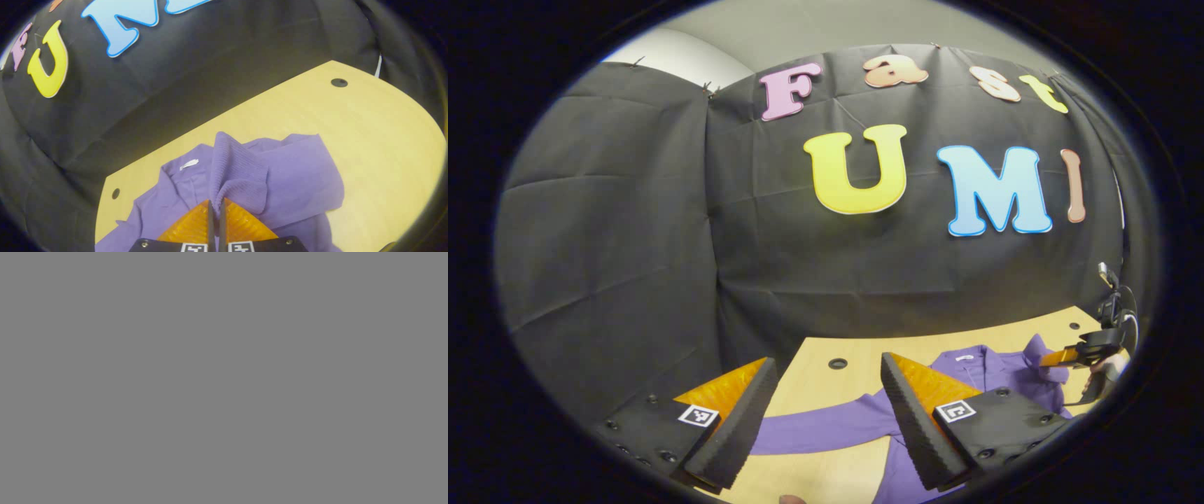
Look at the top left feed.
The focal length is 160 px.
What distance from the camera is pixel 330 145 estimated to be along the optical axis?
9.69 inches

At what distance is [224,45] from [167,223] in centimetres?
51.9

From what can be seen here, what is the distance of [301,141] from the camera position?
0.806ft

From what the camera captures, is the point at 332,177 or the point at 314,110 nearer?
the point at 332,177

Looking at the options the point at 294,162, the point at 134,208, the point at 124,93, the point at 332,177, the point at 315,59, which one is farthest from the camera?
the point at 315,59

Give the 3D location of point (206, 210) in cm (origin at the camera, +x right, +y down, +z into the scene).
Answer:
(-1.4, 8.0, 11.3)

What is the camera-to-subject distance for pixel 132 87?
394 millimetres

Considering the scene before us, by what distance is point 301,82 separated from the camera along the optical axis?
448 millimetres

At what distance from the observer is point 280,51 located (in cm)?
43.0

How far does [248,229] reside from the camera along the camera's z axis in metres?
0.083

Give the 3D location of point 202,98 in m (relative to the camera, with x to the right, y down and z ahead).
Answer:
(-0.065, -0.094, 0.471)

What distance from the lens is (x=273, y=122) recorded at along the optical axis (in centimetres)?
36.7

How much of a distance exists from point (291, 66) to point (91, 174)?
0.985 m

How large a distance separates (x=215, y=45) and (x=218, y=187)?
0.398m

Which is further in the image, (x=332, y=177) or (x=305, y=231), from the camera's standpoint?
(x=332, y=177)

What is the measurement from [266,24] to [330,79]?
10.74 inches

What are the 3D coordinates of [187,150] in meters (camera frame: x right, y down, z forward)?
(-0.107, 0.080, 0.438)

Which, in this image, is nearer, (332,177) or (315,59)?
(332,177)

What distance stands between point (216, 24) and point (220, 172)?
411mm

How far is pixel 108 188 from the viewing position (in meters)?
0.481

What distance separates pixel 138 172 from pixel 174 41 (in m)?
0.486

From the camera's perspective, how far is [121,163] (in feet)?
1.759

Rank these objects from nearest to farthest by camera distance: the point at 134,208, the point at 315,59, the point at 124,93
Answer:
1. the point at 134,208
2. the point at 124,93
3. the point at 315,59
